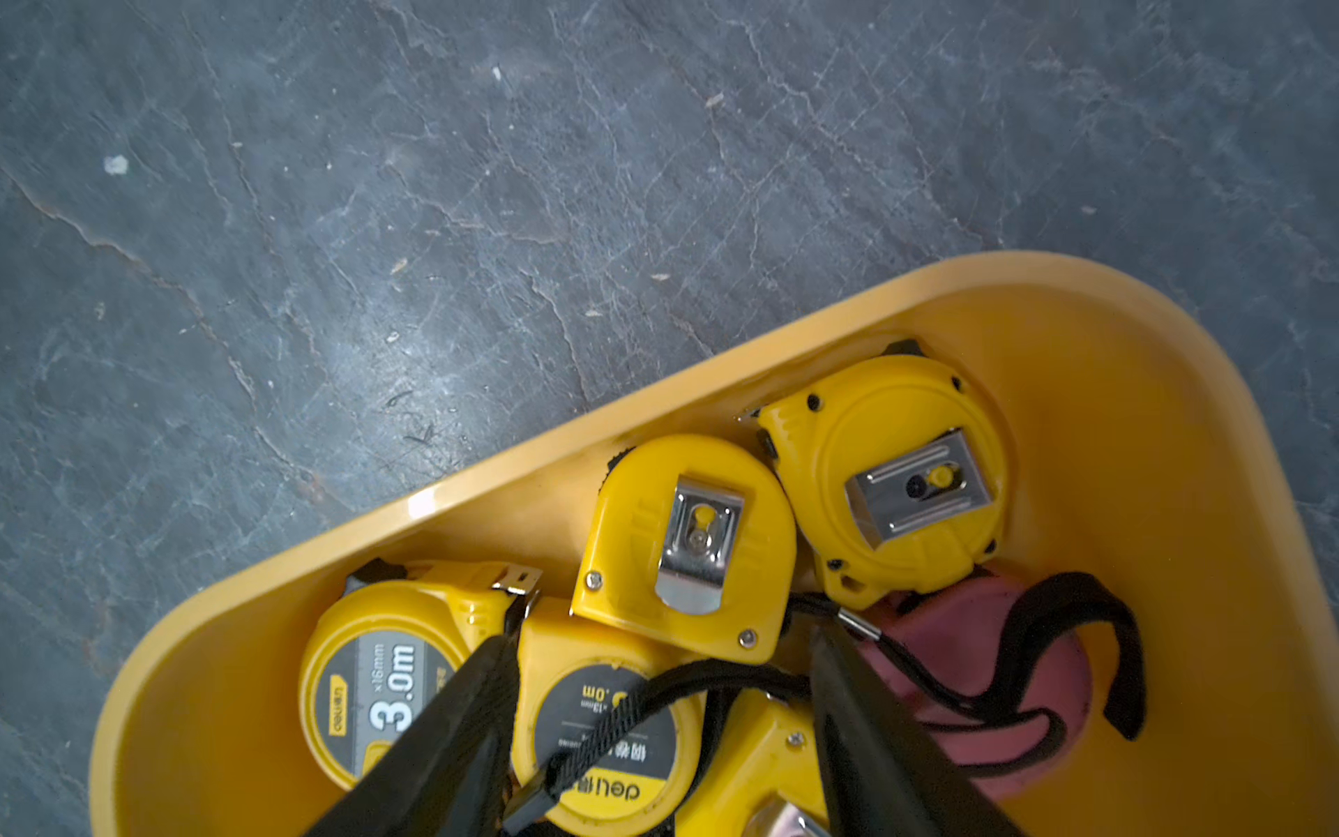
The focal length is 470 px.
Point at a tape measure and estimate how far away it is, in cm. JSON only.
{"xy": [886, 443], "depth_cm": 12.3}
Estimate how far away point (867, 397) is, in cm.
12.3
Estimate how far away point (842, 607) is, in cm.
13.6
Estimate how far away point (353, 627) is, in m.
0.12
